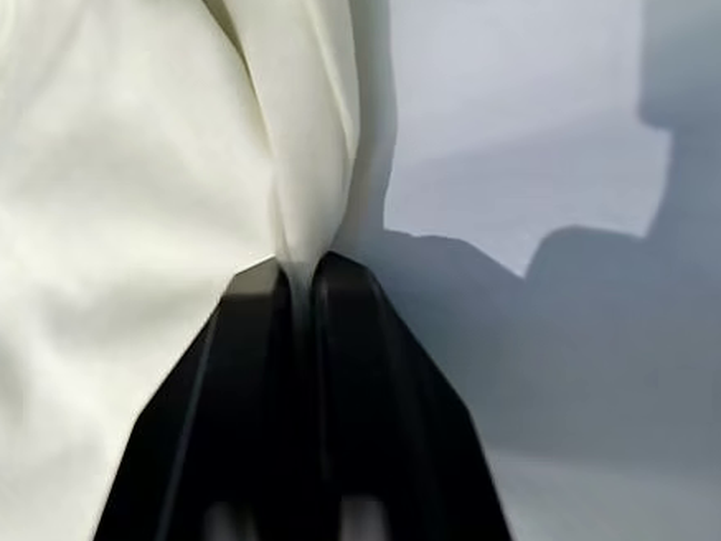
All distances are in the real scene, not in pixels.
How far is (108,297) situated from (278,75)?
6.6 cm

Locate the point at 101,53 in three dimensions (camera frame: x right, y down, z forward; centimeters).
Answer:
(-6.5, -5.4, 12.2)

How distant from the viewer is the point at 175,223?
10.3 cm

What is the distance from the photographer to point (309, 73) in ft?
0.29

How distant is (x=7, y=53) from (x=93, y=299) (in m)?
0.10

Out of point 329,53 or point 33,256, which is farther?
point 33,256

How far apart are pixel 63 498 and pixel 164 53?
0.357 ft

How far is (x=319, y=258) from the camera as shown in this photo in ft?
0.28

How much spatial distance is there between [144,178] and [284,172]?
42mm

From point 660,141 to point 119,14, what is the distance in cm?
11.6

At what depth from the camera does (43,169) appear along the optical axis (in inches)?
5.28

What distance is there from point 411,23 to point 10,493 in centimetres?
15.0

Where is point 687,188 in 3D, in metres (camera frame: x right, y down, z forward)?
(0.046, -0.012, 0.072)

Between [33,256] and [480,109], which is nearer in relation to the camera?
[480,109]

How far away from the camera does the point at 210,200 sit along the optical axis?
9.9cm

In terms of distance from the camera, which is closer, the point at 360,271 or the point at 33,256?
the point at 360,271

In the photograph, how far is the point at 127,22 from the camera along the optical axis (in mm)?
113

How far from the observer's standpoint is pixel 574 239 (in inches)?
3.09

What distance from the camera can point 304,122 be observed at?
0.285 ft

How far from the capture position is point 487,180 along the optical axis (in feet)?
0.28

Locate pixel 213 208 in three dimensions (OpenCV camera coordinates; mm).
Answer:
(-29, -12, 98)
